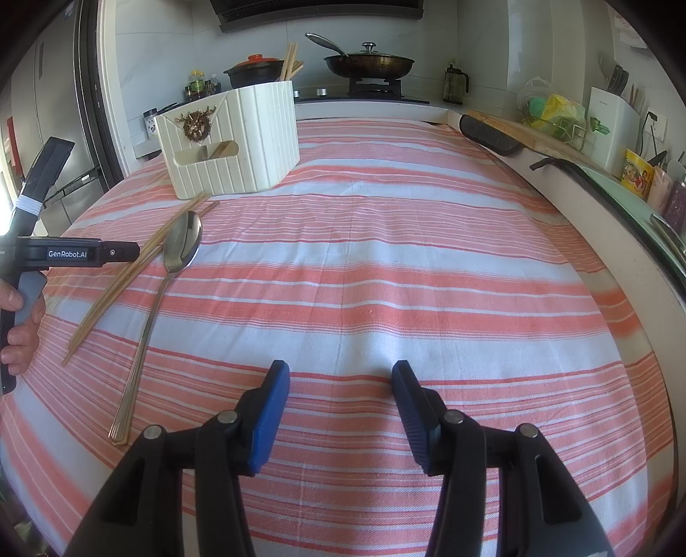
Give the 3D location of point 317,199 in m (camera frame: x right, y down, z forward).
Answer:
(-0.020, -0.098, 0.252)

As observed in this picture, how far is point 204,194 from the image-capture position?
0.908 feet

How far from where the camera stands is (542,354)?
0.398ft

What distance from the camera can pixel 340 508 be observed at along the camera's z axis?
81mm

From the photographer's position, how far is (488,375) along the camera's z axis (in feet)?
0.389

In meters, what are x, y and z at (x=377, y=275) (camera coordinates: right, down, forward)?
(0.026, -0.014, 0.172)

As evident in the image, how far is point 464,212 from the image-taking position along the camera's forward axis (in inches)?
8.97

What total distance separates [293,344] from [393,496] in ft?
0.302

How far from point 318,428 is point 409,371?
0.048 meters

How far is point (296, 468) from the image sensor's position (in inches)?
3.71

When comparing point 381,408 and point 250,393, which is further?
point 381,408

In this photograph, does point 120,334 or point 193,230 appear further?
point 193,230

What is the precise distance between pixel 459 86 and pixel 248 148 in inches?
43.04

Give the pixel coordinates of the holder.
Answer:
(232,142)

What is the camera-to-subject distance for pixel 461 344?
13.2 cm

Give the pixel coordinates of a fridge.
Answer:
[39, 129]

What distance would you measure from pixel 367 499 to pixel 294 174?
0.328 metres

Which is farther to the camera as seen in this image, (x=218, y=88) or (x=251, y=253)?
(x=218, y=88)

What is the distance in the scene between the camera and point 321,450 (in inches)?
3.94
